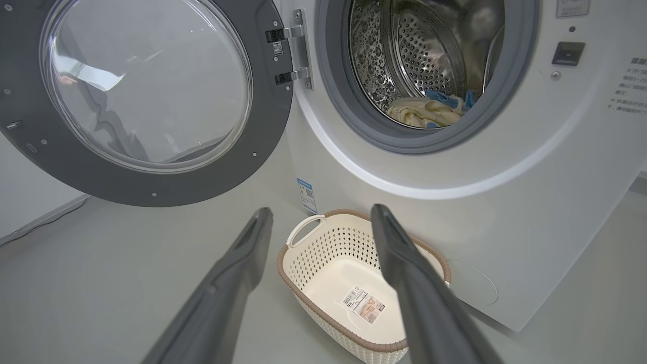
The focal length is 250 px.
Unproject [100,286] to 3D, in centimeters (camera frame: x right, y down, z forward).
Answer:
(-59.6, 28.4, 65.5)

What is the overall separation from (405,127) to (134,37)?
1.489 ft

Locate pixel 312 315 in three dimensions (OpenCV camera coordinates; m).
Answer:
(-0.016, 0.225, 0.420)

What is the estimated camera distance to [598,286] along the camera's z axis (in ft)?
1.609

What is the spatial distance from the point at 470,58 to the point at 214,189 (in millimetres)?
663

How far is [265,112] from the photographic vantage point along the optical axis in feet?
1.578

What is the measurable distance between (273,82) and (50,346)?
0.766 m

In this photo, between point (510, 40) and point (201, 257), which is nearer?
point (510, 40)

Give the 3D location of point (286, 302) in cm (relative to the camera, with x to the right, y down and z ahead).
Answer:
(-7.8, 26.8, 55.4)

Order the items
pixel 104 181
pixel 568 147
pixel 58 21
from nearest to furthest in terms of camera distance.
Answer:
pixel 568 147 < pixel 58 21 < pixel 104 181

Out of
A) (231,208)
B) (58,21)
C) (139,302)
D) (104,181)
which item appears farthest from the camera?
(231,208)

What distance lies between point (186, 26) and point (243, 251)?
41.2 centimetres

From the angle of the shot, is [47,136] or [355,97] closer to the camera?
[47,136]

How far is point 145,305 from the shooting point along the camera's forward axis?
0.590 meters

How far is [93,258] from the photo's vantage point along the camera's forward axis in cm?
74.5

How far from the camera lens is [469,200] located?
0.362 m

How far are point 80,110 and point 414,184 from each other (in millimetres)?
526

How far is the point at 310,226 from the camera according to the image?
560mm

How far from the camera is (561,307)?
1.539ft

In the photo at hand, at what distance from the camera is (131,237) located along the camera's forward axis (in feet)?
2.629

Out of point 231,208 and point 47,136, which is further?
point 231,208

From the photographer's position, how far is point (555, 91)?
9.74 inches

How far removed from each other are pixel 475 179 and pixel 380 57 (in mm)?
441
